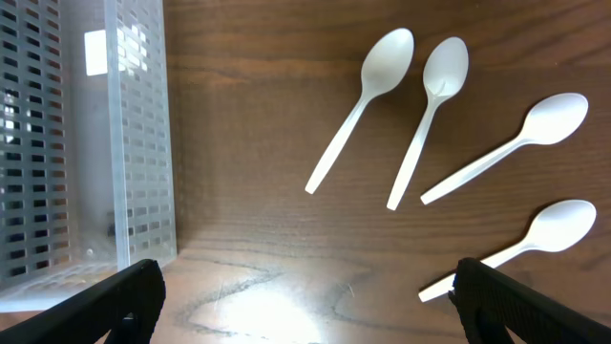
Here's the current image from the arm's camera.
Give the depth of the spot at pixel (x=224, y=323) relative to the camera. (Unit: centimetres) Digits only.
Answer:
29.1
What's the distance from my viewpoint to the spot at pixel (x=209, y=325) (centimetres)? Digits only.
Answer:
29.2
dist the spot at pixel (x=224, y=323) to the spot at pixel (x=360, y=138) (centimetres)? Digits only.
Answer:
21.5
Can you measure the spot at pixel (x=370, y=229) to the spot at pixel (x=283, y=172) (centimetres)? Digits only.
Answer:
9.6
